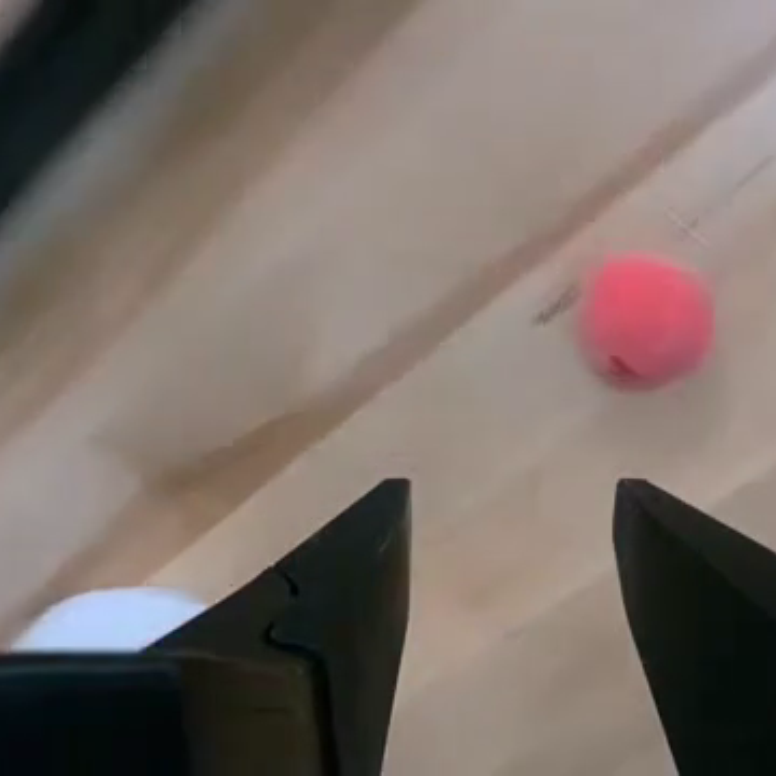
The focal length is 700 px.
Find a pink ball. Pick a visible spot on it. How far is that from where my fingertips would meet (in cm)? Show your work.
Where the fingertips would meet: pixel (526, 517), depth ≈ 11.0 cm
Pink ball: pixel (645, 305), depth ≈ 15.4 cm
Ahead = object depth - fingertip depth = 15.4 - 11.0 = 4.4 cm
Right of the fingertips ≈ 3.0 cm
Down from the fingertips ≈ -3.9 cm
Straight-line distance = √(ahead² + right² + down²) = √(4.4² + 3.0² + (-3.9)²) = 6.6 cm
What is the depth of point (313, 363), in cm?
18.9
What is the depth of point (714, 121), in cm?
16.4
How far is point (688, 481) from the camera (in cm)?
20.1
